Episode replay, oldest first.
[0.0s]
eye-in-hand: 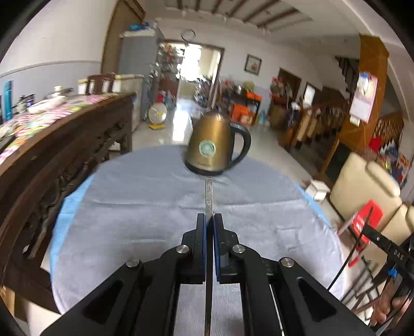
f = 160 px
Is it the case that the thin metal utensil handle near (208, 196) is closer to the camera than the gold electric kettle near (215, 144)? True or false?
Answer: true
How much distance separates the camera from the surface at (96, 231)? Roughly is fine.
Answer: 28 cm
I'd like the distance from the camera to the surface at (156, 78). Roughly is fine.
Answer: 292 cm
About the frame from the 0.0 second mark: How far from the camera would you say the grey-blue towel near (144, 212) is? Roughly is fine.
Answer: 36 cm
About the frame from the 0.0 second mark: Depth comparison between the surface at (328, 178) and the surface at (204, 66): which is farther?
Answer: the surface at (204, 66)
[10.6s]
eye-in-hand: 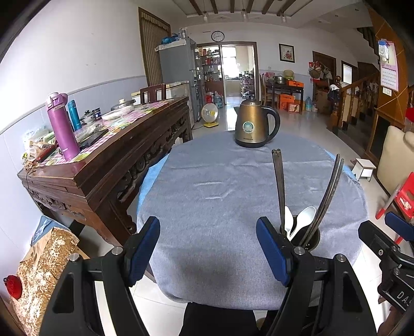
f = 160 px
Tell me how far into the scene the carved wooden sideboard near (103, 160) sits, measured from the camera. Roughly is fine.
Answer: 36 cm
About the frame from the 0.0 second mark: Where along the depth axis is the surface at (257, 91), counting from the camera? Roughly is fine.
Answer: 417 cm
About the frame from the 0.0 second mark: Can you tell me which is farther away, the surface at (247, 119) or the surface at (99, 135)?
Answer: the surface at (247, 119)
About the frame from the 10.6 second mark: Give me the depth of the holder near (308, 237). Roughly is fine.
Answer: 23 cm
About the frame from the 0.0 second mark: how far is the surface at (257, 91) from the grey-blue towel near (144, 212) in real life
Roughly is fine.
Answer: 495 cm
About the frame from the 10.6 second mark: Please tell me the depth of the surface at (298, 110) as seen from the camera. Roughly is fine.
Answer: 356 cm
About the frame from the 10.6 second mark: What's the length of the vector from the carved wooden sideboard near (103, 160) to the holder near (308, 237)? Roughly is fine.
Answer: 51 cm
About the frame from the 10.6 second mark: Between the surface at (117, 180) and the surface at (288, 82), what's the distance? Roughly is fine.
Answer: 432 cm
